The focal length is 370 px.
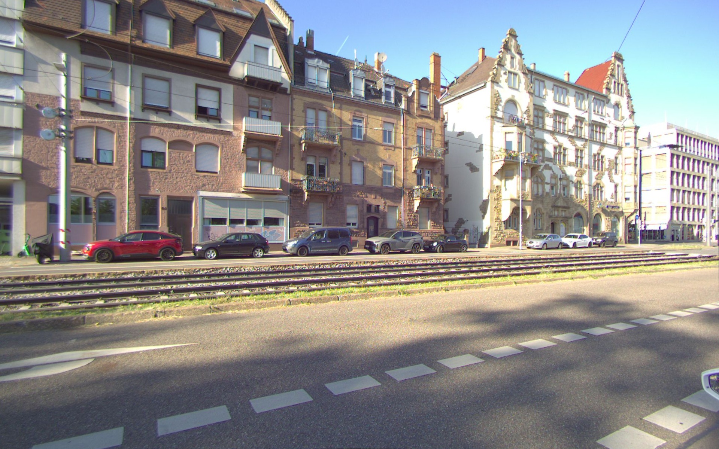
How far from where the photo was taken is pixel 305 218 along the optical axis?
2737 centimetres

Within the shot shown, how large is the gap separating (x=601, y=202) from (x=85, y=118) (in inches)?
2128

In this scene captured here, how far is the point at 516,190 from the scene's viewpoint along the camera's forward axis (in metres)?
37.4

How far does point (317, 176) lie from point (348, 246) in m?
6.90

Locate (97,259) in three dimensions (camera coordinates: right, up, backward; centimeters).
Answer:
(-1261, -146, -1754)

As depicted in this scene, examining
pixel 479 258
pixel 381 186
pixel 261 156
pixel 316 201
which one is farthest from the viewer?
pixel 381 186

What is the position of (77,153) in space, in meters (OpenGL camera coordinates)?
(-16.09, 4.02, -20.84)

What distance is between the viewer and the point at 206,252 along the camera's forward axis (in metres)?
19.6

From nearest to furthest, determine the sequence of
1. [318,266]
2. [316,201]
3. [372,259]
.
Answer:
[318,266] < [372,259] < [316,201]

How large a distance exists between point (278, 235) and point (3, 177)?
49.3ft

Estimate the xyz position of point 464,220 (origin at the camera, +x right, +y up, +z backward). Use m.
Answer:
(10.98, 0.72, -39.43)

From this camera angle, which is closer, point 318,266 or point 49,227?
point 318,266

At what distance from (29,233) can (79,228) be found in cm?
215

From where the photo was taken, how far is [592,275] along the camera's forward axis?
11170mm

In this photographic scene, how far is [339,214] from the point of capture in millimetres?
28872

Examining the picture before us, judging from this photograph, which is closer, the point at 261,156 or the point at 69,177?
the point at 69,177

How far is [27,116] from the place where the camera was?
19.6m

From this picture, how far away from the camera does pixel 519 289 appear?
8635mm

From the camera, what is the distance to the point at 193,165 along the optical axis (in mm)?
23800

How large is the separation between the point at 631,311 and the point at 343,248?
1809 cm

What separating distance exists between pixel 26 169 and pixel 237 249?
38.4 feet

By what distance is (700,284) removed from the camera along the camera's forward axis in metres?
9.97

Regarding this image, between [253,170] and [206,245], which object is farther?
[253,170]
